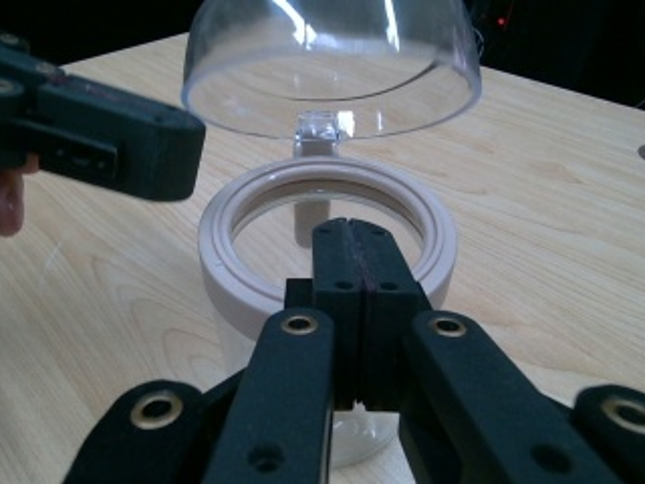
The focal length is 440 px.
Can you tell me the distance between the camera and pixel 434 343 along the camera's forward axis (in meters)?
0.07

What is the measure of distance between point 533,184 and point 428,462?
30.2 cm

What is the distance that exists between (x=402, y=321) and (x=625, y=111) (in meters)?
0.46

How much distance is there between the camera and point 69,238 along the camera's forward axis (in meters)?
0.26

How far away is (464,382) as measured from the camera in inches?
2.32

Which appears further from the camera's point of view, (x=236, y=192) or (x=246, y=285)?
(x=236, y=192)

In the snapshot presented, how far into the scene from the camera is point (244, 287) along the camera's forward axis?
117 mm

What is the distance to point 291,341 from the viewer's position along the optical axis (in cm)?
6.9

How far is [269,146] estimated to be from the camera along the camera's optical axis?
355 mm

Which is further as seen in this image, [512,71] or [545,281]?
[512,71]

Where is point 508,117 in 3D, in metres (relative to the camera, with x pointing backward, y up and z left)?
(-0.403, 0.113, -0.170)

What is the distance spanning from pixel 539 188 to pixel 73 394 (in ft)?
1.03

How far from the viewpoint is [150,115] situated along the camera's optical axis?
11.0 centimetres

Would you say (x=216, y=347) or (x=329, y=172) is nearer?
(x=329, y=172)

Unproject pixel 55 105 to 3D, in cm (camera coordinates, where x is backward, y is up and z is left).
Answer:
(-10.4, 3.3, 6.5)

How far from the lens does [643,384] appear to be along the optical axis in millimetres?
202
